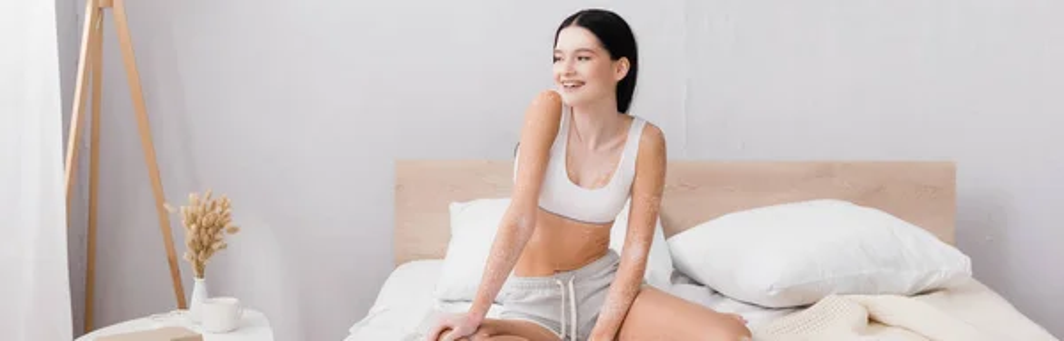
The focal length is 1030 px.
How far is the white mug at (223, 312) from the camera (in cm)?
216.2
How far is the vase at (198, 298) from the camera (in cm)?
222.9
